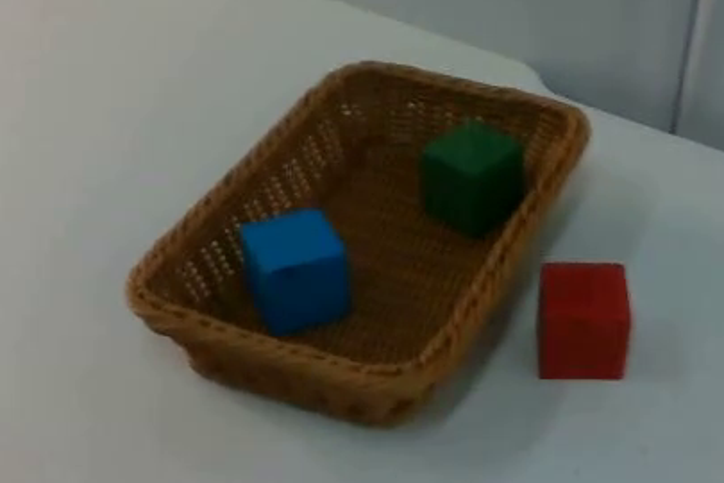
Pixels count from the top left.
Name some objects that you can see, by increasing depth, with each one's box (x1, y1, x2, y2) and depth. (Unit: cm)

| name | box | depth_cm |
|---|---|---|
| red cube | [538, 263, 631, 379] | 60.2 |
| blue cube | [240, 209, 350, 336] | 61.6 |
| green cube | [420, 122, 526, 238] | 67.9 |
| brown wicker basket | [127, 63, 588, 426] | 77.6 |

